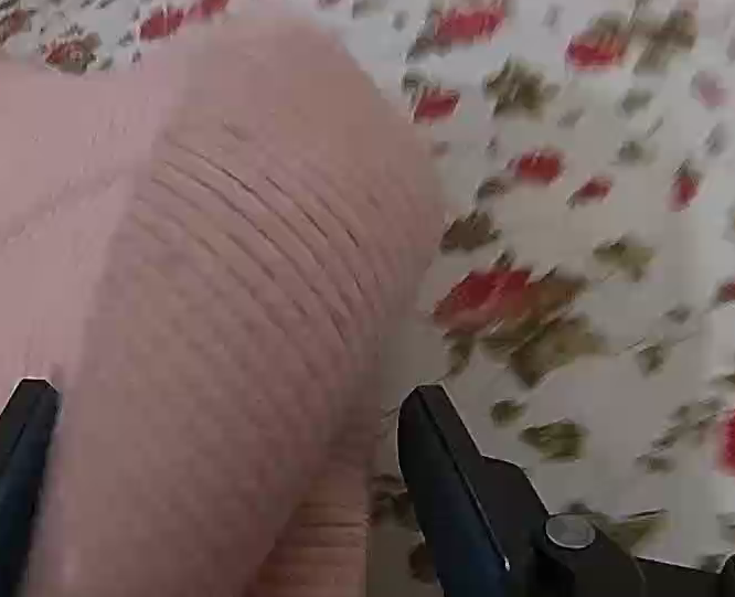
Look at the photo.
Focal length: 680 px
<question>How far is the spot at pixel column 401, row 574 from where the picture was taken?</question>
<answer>12.5 centimetres.</answer>
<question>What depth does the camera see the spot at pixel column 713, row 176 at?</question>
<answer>16.0 centimetres.</answer>
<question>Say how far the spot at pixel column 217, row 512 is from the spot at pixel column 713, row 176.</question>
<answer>14.4 centimetres.</answer>
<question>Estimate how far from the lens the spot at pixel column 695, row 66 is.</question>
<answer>18.1 centimetres.</answer>
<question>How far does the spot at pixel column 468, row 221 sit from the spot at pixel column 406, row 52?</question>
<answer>7.6 centimetres.</answer>
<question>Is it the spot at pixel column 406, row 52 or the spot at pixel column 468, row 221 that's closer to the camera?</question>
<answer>The spot at pixel column 468, row 221.</answer>
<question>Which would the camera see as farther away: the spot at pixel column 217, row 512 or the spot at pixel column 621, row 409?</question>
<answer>The spot at pixel column 621, row 409.</answer>
